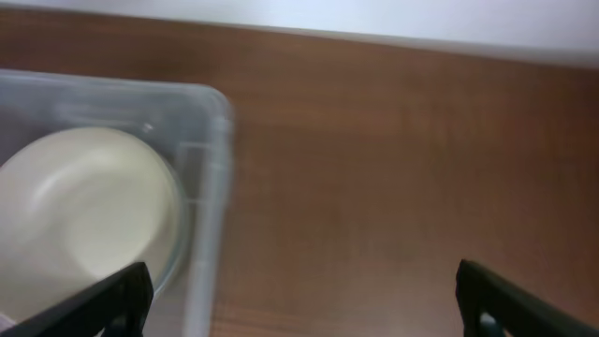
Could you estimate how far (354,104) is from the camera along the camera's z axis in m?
0.427

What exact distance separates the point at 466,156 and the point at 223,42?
1.251ft

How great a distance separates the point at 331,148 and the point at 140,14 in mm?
345

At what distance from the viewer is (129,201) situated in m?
0.353

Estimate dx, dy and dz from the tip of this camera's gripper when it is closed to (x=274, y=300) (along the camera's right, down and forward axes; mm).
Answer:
(-26, 124, 265)

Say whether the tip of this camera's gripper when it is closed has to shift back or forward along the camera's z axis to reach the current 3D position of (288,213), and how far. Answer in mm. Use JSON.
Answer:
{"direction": "forward", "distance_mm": 291}

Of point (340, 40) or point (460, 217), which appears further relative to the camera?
point (340, 40)

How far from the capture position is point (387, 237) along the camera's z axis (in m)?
0.382

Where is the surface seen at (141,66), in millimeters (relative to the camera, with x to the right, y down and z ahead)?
(-222, -144, 432)

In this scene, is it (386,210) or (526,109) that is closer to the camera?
(386,210)

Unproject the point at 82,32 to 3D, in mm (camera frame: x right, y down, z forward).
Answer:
(-315, -199, 443)

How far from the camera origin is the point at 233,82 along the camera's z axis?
429 millimetres

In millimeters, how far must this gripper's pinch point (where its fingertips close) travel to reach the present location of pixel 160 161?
262

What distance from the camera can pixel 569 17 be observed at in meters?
0.383

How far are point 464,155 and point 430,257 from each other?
0.484ft

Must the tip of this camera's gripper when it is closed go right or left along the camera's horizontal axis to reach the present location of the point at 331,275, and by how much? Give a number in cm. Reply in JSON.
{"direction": "right", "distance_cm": 4.3}

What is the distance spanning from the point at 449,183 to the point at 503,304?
0.366 metres

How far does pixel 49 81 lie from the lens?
0.278m

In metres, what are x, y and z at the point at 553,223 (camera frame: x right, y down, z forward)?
(0.336, 0.073, 0.393)

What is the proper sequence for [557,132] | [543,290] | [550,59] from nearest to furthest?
[543,290] → [557,132] → [550,59]

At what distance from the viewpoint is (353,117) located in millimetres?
422

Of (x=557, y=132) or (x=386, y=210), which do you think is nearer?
(x=386, y=210)

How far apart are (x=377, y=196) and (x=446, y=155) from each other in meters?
0.114

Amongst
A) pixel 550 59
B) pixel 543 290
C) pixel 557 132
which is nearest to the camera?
pixel 543 290

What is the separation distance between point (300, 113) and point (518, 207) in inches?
12.36

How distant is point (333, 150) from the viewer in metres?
0.409

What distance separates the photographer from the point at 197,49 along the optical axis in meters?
0.441
